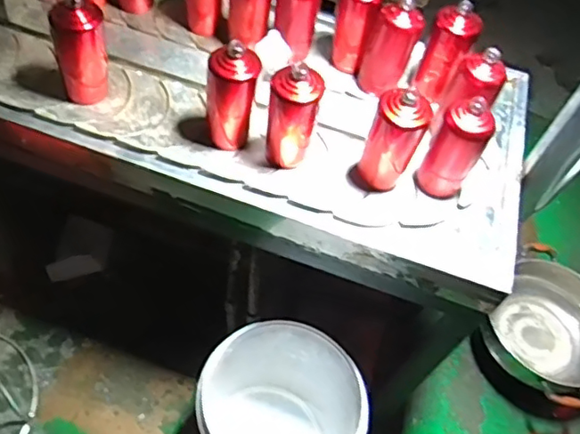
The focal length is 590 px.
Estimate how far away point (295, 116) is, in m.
0.91
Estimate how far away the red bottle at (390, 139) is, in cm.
92.6
